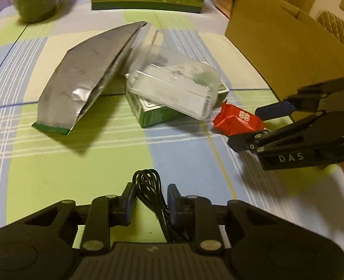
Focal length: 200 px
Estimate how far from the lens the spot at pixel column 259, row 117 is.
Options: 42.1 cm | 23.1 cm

23.1 cm

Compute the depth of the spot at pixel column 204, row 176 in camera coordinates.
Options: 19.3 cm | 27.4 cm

19.3 cm

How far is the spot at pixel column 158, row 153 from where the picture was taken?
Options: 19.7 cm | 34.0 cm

19.7 cm

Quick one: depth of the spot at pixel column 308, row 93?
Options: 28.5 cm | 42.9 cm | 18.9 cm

18.9 cm

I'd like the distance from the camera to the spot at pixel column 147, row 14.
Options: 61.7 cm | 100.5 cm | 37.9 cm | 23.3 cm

37.9 cm

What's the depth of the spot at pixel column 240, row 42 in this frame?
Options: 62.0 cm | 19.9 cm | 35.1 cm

35.1 cm

